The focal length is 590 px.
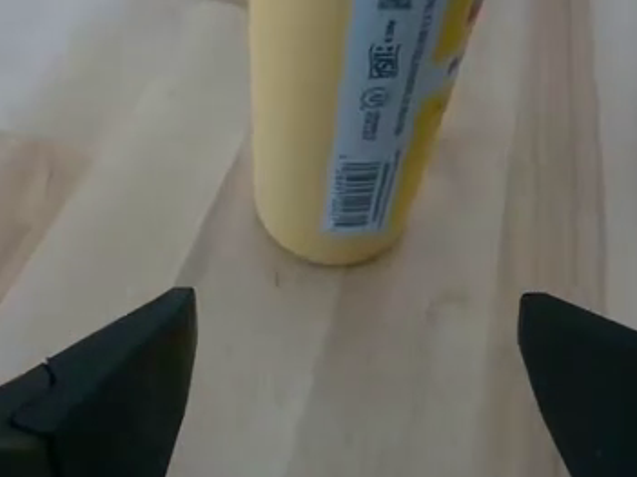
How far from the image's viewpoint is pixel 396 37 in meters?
0.107

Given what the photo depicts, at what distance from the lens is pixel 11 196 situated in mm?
181

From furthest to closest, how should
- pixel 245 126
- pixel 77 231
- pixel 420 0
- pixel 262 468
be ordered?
pixel 245 126 > pixel 77 231 > pixel 262 468 > pixel 420 0

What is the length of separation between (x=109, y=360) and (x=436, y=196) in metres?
0.138

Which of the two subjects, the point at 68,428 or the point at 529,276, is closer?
the point at 68,428

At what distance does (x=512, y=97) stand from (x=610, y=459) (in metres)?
0.166

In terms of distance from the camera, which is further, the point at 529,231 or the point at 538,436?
the point at 529,231

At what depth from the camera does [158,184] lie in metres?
0.188

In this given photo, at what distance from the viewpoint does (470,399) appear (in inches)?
6.23

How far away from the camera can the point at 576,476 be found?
92 mm

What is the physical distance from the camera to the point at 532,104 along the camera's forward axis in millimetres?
221

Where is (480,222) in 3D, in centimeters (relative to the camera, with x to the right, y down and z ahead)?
(5.2, -0.5, 19.0)

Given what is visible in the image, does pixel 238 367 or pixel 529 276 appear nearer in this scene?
pixel 238 367

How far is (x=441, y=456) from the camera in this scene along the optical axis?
0.150 meters

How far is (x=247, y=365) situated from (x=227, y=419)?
1.5 cm

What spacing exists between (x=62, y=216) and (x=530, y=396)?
146 millimetres

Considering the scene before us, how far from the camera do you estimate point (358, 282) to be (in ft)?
0.573

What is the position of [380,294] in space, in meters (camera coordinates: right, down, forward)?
(0.018, 0.016, 0.173)

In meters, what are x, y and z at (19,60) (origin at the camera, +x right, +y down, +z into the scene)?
(-0.112, -0.066, 0.214)

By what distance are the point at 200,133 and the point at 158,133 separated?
1.4 centimetres

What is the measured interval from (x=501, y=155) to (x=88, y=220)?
14.0 centimetres

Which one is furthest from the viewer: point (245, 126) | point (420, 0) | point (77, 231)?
point (245, 126)

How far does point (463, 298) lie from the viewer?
0.175 m
